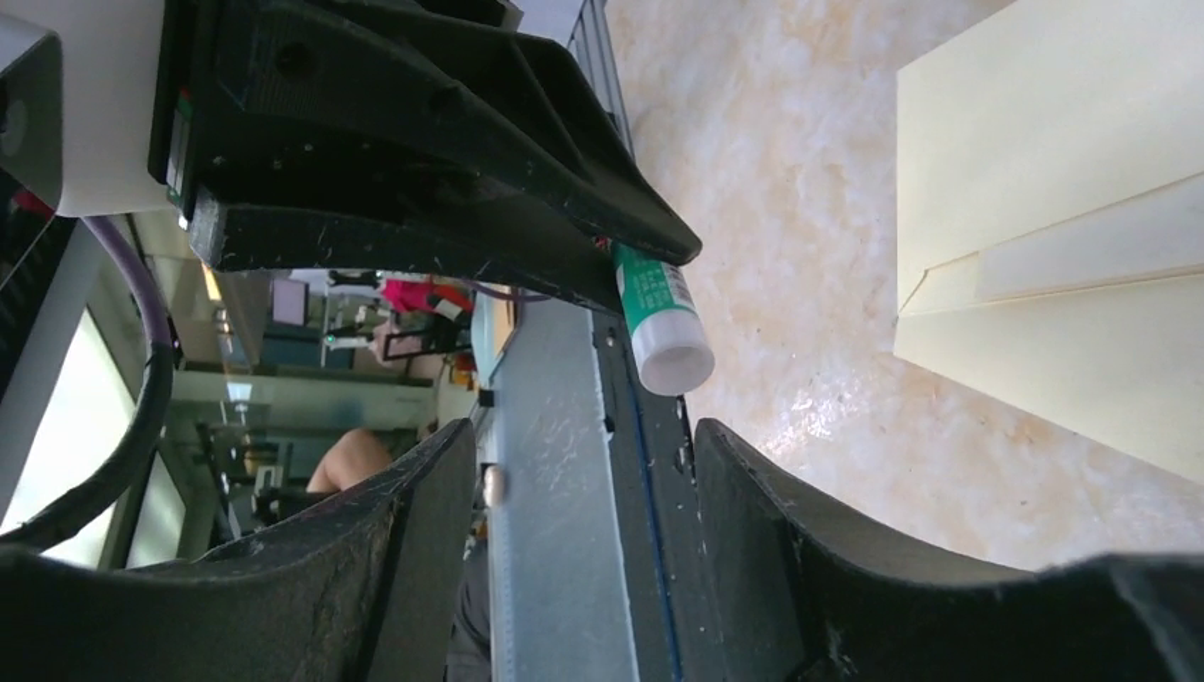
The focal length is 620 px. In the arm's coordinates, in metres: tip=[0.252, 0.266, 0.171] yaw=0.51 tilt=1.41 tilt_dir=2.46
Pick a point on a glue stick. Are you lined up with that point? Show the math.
Glue stick: pixel (675, 358)
Spot straight below the gripper: (1012, 458)
Offset right in the image ≈ 0.009 m, after correcting for the viewing angle (in raw pixels, the point is left of the landing spot)
Offset up in the image ≈ 0.018 m
Image right, in the arm's axes = (cos(yaw), sin(yaw)) = (cos(0.51), sin(0.51)) = (0.873, 0.488)
Image up, in the arm's axes = (-sin(yaw), cos(yaw)) = (-0.488, 0.873)
Move = offset right * image right + offset up * image up = 0.009 * (0.873, 0.488) + 0.018 * (-0.488, 0.873) = (-0.001, 0.020) m
Target = tip + move = (0.252, 0.266) + (-0.001, 0.020) = (0.251, 0.286) m
Distance to move = sqrt((-0.001)^2 + 0.020^2) = 0.02002 m
Lined up (within 0.02 m)? 0.02002 >= 0.02, so no
